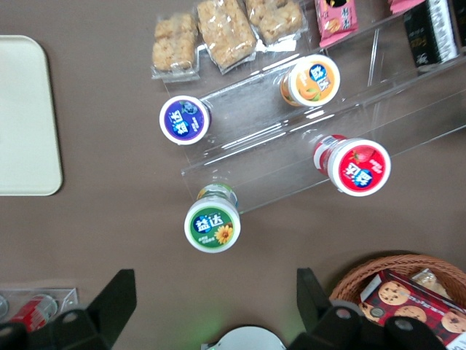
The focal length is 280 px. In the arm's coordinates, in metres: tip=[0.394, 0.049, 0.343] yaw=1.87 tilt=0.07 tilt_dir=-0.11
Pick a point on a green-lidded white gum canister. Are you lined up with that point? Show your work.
Green-lidded white gum canister: at (212, 226)
Going straight down, the gripper lands at: (230, 206)
Offset right in the picture ≈ -0.018 m
Offset up in the picture ≈ -0.018 m
Picture right, in the arm's axes = (cos(yaw), sin(yaw)) = (cos(1.87), sin(1.87)) = (-0.295, 0.956)
Picture up, in the arm's axes = (-sin(yaw), cos(yaw)) = (-0.956, -0.295)
Move = offset right × picture right + offset up × picture up = -0.018 × (-0.295, 0.956) + (-0.018) × (-0.956, -0.295) = (0.023, -0.012) m
New position = tip + move = (0.394, 0.049) + (0.023, -0.012) = (0.417, 0.037) m
Distance to move = √(0.023² + (-0.012)²) = 0.026 m
Lined up (within 0.02 m)? 0.026 ≥ 0.02, so no
